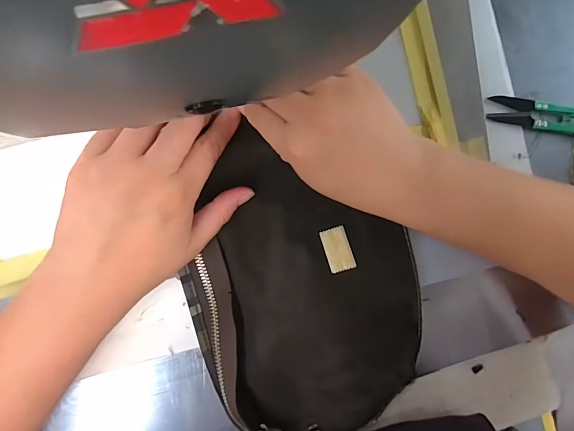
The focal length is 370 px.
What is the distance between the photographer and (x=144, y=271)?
0.22 metres

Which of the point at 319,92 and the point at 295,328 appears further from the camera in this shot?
the point at 295,328

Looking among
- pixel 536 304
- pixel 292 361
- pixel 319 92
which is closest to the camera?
pixel 319 92

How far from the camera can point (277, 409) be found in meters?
0.27

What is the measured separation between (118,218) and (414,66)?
9.25 inches

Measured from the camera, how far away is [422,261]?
0.962 ft

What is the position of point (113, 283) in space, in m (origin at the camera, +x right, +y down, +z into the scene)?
(-0.099, 0.038, 0.212)

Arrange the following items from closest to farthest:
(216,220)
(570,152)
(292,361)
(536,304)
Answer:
(216,220) → (292,361) → (570,152) → (536,304)

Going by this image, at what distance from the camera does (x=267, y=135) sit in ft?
0.74

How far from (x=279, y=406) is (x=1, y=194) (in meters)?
0.24

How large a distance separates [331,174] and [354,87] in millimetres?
51

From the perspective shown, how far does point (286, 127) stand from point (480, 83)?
6.93 inches

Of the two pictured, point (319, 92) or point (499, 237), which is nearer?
point (319, 92)

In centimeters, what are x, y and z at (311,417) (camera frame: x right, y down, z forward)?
(1.7, 14.5, 27.9)

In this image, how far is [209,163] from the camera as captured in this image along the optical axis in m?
0.23

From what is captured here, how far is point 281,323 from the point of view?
0.26m

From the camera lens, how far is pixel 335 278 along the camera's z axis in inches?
10.57

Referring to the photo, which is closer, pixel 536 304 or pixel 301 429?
pixel 301 429

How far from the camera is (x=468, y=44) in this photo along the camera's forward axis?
0.29 meters

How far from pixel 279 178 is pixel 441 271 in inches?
5.68

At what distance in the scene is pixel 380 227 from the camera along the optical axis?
0.895 feet

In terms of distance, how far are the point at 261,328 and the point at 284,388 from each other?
50 millimetres

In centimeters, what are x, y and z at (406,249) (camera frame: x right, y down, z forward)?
(8.7, 2.4, 27.8)
